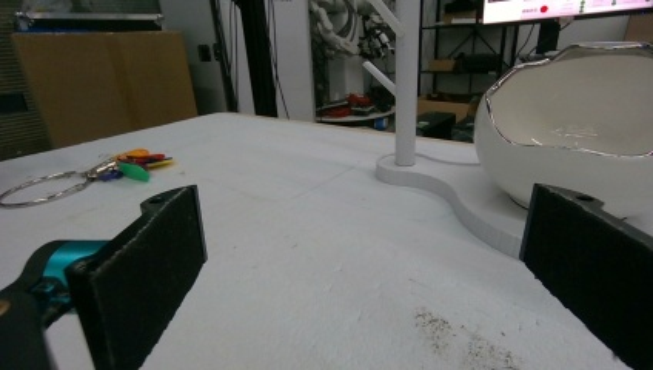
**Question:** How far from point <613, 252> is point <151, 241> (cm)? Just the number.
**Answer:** 9.5

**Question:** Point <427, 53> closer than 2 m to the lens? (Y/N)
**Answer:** N.

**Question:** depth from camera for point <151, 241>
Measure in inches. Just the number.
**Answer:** 2.7

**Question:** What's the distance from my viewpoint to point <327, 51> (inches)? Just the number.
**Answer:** 116.6

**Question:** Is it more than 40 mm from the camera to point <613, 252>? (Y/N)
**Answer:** Y.

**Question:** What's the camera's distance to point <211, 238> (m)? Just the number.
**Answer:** 0.257

